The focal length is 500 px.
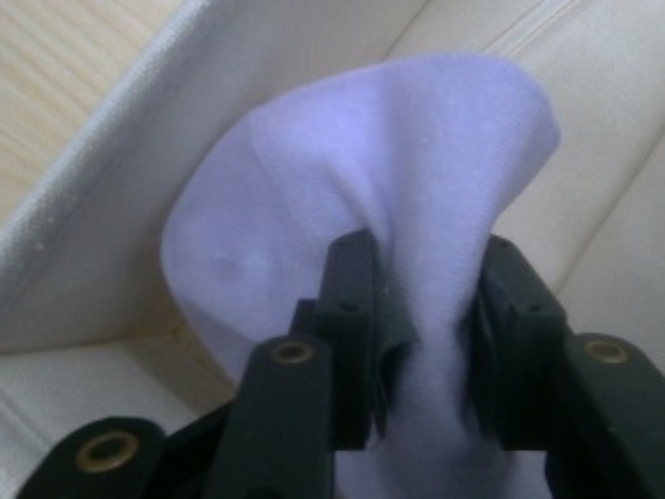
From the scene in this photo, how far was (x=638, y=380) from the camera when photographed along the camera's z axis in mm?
58

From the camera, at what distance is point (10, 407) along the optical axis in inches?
3.23

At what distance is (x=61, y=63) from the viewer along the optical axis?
189 mm

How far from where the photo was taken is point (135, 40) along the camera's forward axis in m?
0.188

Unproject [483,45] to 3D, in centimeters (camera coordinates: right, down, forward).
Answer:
(5.6, -7.5, 17.9)

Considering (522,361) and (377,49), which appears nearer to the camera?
(522,361)

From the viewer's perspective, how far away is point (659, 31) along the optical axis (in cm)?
17.6

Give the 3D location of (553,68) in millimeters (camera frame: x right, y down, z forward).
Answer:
(81, -67, 177)

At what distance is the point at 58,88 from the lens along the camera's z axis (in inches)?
7.42

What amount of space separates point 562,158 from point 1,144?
0.202 metres

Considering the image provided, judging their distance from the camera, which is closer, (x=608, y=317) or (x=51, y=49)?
(x=608, y=317)

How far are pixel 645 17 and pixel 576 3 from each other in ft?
0.087

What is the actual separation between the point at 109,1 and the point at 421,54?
117 millimetres

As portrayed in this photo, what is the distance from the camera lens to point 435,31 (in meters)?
0.180

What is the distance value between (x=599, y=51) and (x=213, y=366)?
17.8 centimetres

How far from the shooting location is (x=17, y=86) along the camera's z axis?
0.189m

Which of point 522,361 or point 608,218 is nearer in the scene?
point 522,361

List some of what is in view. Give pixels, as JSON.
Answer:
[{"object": "lavender cloth", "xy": [368, 155]}]
